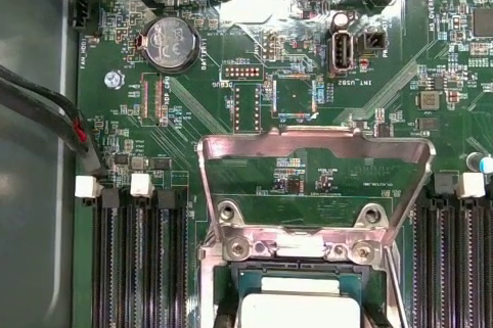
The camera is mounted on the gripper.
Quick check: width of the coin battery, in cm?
approximately 2.2 centimetres
